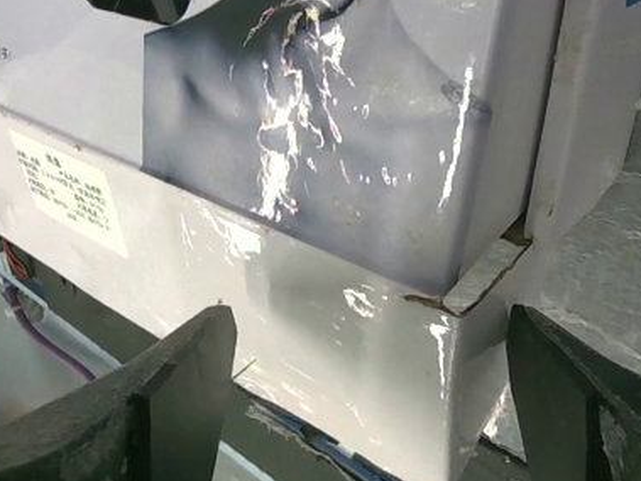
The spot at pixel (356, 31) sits 120 millimeters from the camera.
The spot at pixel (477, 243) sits 125 millimeters from the camera.
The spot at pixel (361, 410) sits 153 millimeters from the camera.
